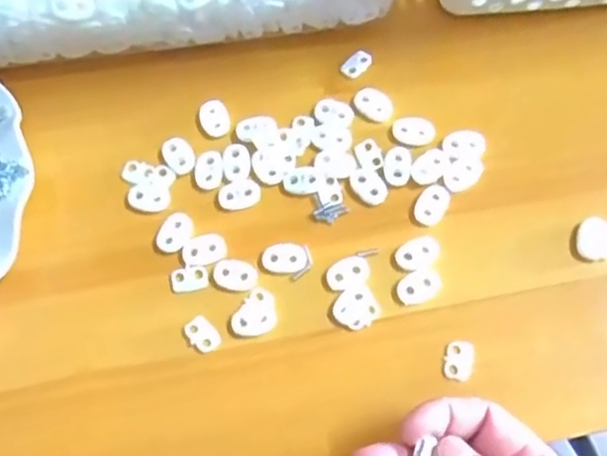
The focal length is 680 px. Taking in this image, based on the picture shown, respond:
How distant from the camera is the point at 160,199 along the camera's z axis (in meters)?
0.378

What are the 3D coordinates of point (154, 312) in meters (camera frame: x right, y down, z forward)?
(-0.078, 0.044, 0.359)

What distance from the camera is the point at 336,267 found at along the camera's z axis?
1.179 feet

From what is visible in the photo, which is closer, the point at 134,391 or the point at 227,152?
the point at 134,391

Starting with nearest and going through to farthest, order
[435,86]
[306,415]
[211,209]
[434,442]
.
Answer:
[434,442] < [306,415] < [211,209] < [435,86]

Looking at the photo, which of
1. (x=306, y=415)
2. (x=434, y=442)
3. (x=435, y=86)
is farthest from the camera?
(x=435, y=86)

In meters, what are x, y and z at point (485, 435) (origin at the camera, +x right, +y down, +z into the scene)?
(0.080, 0.091, 0.296)

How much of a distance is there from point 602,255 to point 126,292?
253 millimetres

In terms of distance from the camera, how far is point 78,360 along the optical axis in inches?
14.00

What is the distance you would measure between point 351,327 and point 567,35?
0.230m

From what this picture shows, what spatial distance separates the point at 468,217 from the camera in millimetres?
363

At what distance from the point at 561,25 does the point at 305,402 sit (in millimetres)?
274

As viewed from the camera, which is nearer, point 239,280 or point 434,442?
point 434,442

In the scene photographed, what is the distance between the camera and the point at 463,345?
34.2 cm

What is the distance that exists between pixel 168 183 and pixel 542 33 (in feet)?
0.805

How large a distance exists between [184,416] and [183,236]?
0.310ft

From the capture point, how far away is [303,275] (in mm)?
360

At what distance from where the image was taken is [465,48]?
0.420 m

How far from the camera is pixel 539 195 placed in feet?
1.206

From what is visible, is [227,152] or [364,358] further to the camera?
[227,152]

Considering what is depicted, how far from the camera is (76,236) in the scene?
0.384 meters

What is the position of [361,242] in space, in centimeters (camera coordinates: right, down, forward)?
(3.1, 0.8, 36.4)

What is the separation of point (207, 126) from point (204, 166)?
0.082ft
